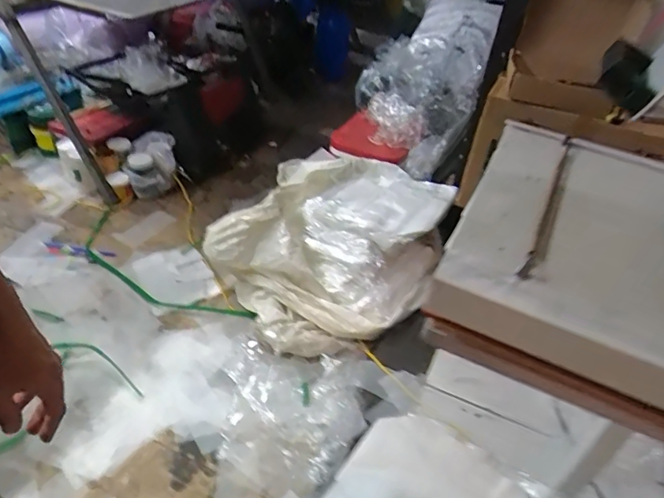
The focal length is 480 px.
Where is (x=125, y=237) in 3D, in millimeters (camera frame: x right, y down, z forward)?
(-840, -47, 1973)

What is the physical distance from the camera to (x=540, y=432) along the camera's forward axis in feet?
4.413

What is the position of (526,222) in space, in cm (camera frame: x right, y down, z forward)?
(25.7, -3.5, 64.1)

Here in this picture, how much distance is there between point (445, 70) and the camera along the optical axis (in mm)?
2460

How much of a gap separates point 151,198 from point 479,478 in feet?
6.207

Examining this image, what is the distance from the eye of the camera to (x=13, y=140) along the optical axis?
2197mm

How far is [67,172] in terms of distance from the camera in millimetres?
2086

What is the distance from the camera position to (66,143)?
2.006 m

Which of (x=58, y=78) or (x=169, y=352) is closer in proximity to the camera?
(x=169, y=352)

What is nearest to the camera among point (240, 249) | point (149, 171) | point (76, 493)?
point (76, 493)

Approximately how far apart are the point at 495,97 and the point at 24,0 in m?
1.645

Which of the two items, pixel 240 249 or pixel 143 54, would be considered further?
pixel 143 54

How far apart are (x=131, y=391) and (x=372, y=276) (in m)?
0.796

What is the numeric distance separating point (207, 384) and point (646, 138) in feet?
4.860

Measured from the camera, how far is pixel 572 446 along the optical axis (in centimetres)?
125.7

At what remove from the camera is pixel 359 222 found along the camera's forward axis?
1590 millimetres

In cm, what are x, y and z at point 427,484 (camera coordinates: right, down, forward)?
(14.2, 35.1, 72.2)

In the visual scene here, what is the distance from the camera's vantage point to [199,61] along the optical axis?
2626 mm

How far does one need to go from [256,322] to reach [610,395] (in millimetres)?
1225

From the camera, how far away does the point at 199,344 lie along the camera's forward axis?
1.576 meters

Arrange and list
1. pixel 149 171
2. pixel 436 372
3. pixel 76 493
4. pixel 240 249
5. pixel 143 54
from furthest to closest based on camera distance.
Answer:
1. pixel 143 54
2. pixel 149 171
3. pixel 240 249
4. pixel 436 372
5. pixel 76 493

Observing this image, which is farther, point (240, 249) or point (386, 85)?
point (386, 85)

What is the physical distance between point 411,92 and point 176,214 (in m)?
1.144
